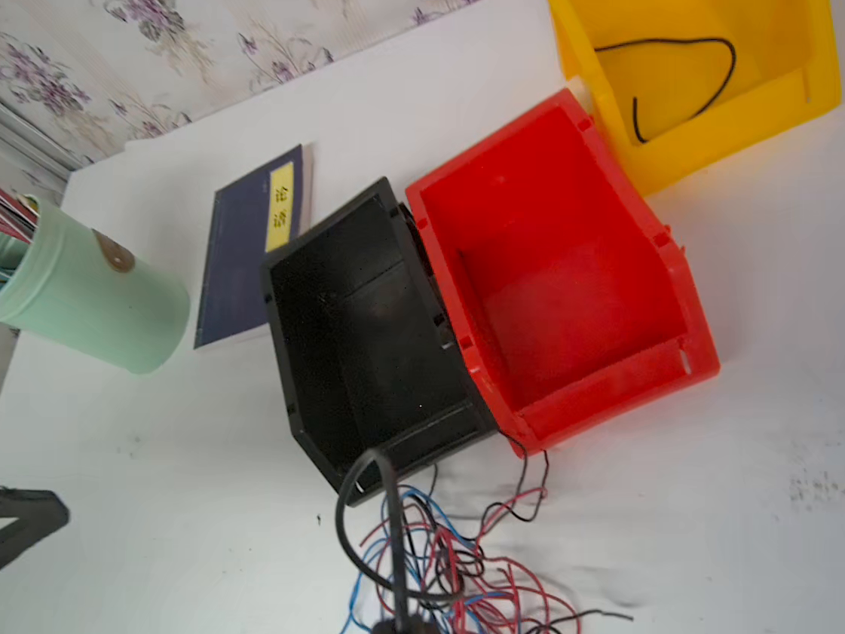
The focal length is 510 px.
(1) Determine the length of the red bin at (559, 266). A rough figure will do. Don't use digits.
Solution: one hundred eighty-two millimetres
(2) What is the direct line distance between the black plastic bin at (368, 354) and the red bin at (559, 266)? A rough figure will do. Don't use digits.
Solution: one hundred fifty-nine millimetres
